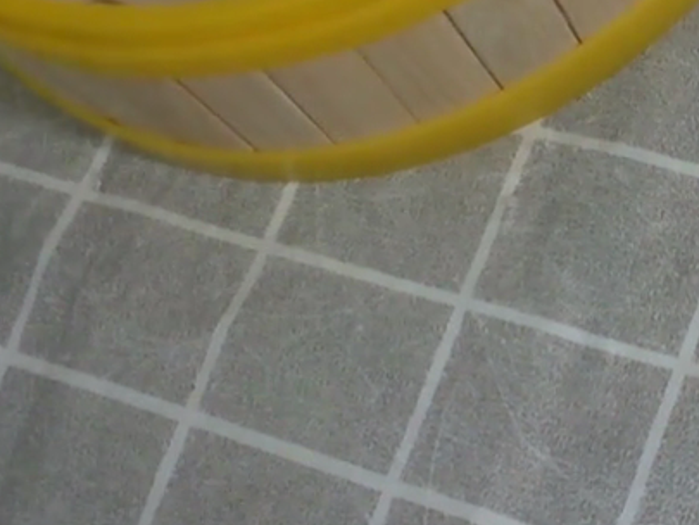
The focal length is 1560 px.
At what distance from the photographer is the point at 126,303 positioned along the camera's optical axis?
358mm

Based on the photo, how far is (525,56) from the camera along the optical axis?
1.036ft

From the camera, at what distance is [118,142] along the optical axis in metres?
0.37

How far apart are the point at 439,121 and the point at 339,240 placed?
0.04 meters

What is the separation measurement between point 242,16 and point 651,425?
4.31 inches

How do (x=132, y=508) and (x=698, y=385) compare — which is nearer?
(x=698, y=385)

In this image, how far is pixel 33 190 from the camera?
1.244 ft

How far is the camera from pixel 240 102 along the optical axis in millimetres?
315

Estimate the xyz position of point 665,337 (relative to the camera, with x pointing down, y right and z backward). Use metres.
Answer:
(0.015, 0.063, -0.307)

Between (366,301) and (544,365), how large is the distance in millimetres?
44

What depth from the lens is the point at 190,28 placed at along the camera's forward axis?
0.29 m

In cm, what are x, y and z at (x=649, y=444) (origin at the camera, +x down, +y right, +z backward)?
(3.6, 5.8, -30.1)

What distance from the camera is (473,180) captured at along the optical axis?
33.7 cm

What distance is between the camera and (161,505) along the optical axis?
0.34 metres

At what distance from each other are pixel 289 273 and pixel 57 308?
0.182ft

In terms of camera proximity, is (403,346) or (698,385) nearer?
(698,385)

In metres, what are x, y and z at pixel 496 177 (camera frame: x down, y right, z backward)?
(-0.018, 0.031, -0.335)

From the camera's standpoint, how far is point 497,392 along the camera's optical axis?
0.32 m
